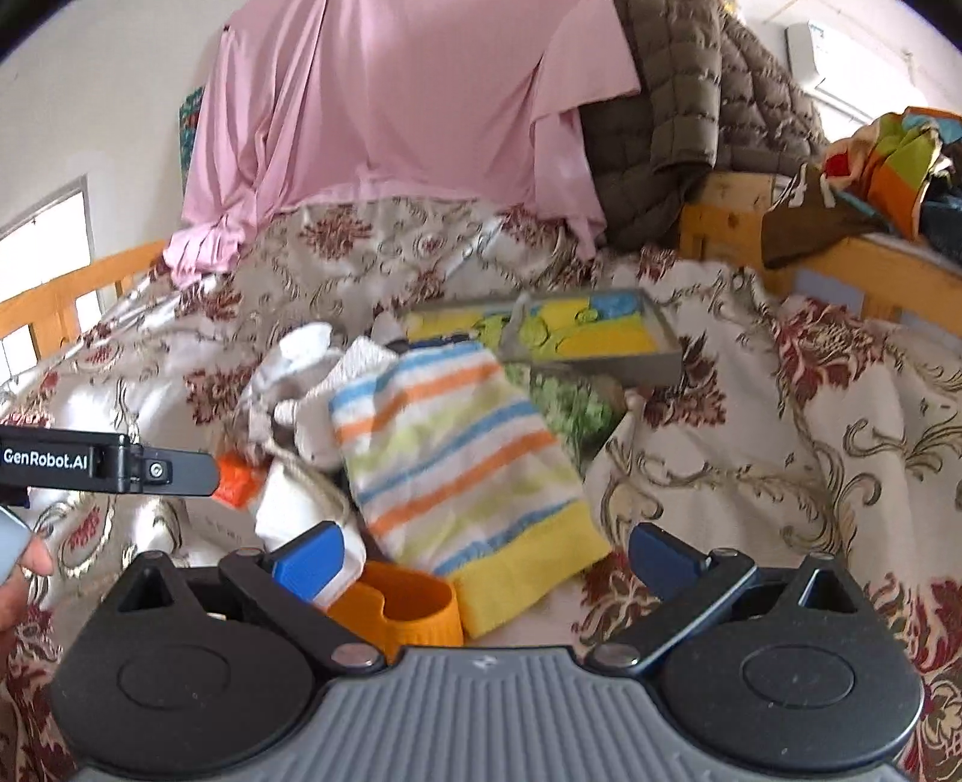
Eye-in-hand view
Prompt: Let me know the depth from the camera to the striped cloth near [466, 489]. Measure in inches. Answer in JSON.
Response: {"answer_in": 10}

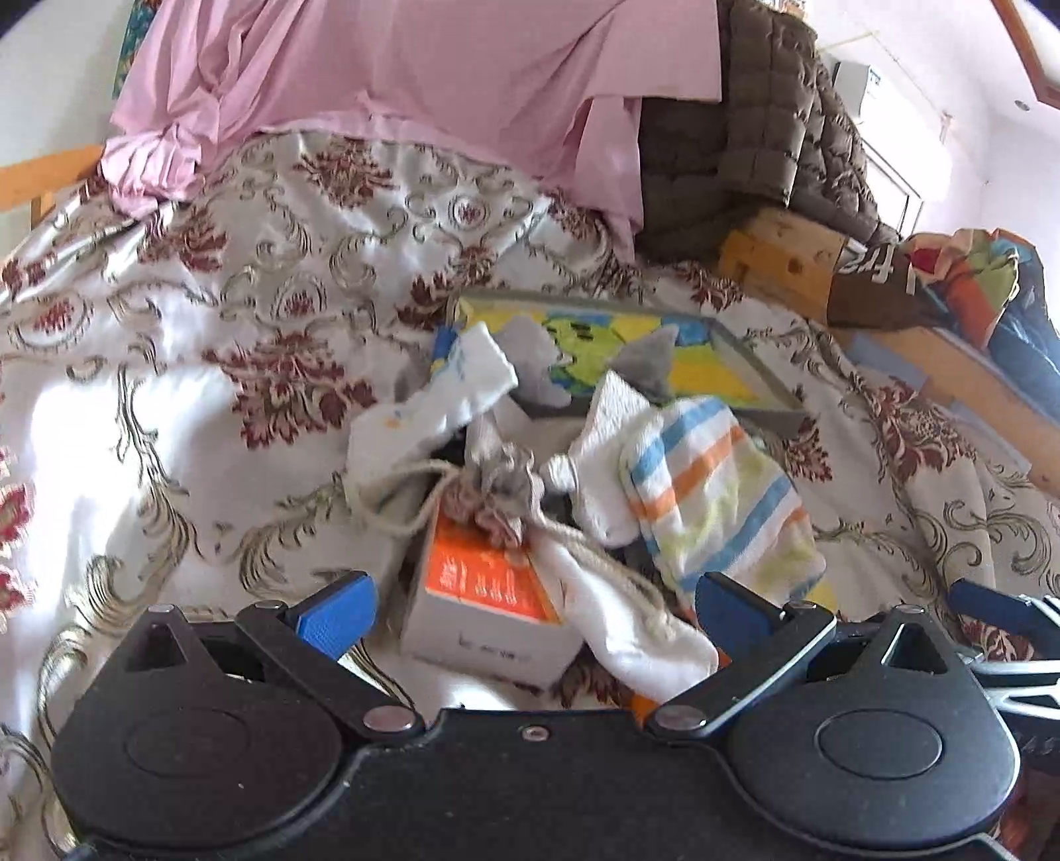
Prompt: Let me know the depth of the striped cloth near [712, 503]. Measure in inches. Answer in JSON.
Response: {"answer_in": 10}

